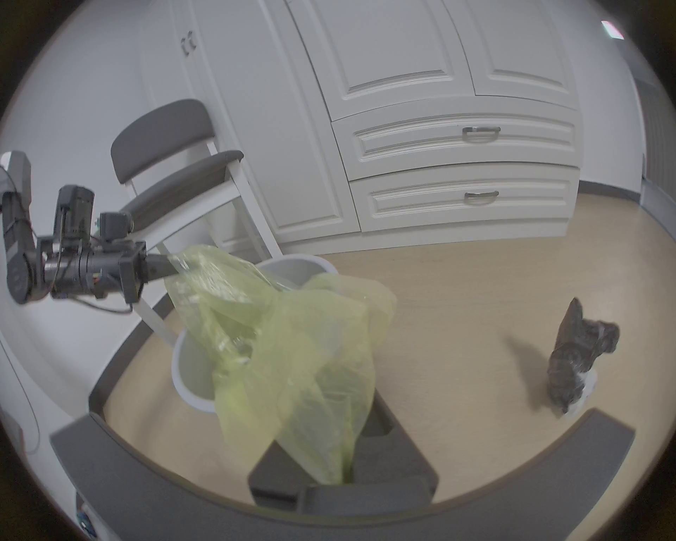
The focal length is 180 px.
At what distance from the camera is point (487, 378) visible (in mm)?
238

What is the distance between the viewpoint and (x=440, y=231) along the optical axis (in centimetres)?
55.6

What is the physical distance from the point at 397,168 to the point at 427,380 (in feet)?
1.710

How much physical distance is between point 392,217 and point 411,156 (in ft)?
0.647

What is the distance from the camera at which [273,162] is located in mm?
541

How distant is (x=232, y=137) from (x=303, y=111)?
0.287 metres

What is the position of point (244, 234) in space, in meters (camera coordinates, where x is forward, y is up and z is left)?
(0.781, 0.168, 0.435)

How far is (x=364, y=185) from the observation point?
526 millimetres

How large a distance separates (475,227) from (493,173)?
7.15 inches

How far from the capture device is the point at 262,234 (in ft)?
1.268

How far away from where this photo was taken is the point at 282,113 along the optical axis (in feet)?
1.409

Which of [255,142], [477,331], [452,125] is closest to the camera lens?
[477,331]

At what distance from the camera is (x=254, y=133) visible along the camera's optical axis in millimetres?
483

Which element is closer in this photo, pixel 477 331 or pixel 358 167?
pixel 477 331

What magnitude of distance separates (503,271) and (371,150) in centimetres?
50.2

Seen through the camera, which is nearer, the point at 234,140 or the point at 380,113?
the point at 380,113

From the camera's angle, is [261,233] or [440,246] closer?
[261,233]

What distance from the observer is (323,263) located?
22.5 cm

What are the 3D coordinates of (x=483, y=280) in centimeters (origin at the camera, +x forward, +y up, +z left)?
(40.5, -2.6, -38.2)

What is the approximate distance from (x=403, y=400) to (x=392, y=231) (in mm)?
501

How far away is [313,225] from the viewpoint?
668 mm

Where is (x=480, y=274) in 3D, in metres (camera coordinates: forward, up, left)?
(0.425, -0.010, -0.389)

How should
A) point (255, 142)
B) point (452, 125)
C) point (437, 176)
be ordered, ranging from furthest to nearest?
point (255, 142), point (437, 176), point (452, 125)
